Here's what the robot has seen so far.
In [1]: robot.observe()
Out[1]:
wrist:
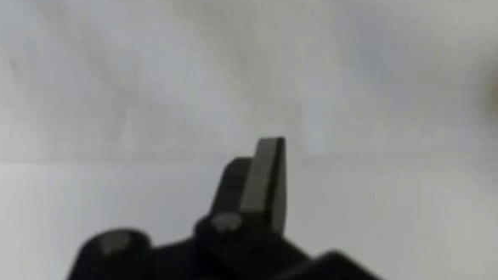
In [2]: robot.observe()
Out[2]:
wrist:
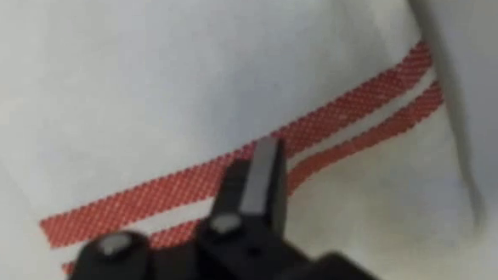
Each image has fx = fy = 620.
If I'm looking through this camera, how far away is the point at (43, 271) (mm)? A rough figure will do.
232 mm
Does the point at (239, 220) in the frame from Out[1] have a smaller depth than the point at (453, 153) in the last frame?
yes
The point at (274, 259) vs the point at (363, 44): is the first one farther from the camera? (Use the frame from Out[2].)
no
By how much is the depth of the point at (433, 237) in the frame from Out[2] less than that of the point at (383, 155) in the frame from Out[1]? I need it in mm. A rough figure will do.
43 mm
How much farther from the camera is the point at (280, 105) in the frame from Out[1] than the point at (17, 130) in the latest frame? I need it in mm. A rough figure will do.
47 mm
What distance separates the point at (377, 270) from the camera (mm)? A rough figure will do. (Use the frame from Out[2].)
221 mm
